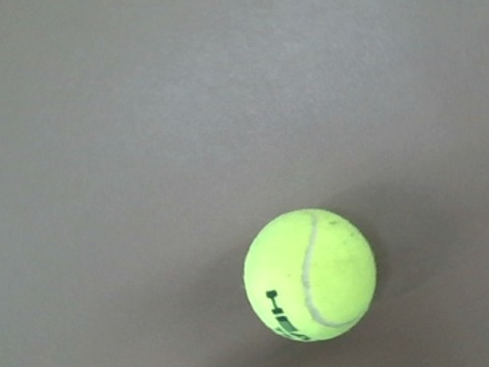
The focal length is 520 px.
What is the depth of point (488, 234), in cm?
28.9
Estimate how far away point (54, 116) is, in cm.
28.3
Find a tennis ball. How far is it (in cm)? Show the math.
Location: (308, 264)
Edge pixels: (263, 228), (356, 321)
Size in the image = sqrt((356 - 263)**2 + (321 - 228)**2) = 132 px
Physical size ~ 6.4 cm
Depth = focal length * physical size / size in the image = 520 * 6.4 / 132 = 25.2 cm
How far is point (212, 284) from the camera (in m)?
0.295
